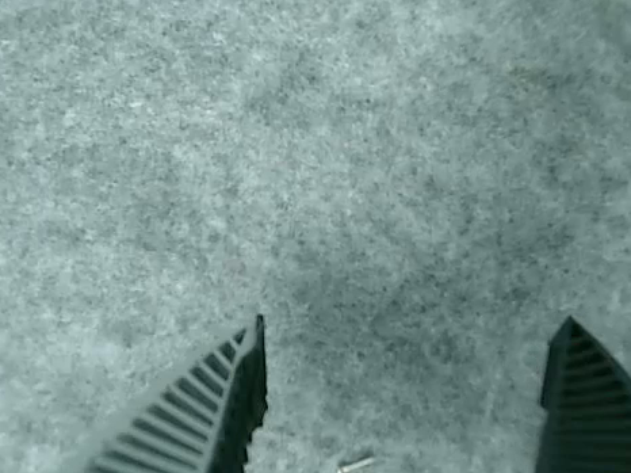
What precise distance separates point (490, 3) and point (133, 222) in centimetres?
8.9

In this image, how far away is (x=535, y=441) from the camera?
0.471 ft

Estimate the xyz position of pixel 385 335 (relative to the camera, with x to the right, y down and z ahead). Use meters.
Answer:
(0.016, 0.022, 0.139)

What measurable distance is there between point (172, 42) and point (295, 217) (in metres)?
0.045

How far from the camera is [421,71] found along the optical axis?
0.128 meters

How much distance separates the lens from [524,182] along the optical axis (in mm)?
133

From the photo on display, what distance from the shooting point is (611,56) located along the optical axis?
0.129 metres

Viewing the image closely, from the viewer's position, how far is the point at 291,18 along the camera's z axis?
12.6 centimetres

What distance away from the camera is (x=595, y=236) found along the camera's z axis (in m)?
0.135

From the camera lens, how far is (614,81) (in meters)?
0.130

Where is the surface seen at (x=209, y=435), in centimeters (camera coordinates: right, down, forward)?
(-1.5, 2.8, 8.8)

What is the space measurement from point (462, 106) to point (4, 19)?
3.81 inches

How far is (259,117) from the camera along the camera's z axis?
130mm

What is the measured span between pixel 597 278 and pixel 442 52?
0.061 meters

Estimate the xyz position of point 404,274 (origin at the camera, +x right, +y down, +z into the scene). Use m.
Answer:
(0.020, 0.008, 0.136)

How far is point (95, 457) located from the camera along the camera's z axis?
84mm

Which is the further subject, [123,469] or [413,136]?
[413,136]

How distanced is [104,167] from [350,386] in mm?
73

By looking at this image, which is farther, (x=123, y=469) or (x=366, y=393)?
(x=366, y=393)

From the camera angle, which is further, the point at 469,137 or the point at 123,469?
the point at 469,137
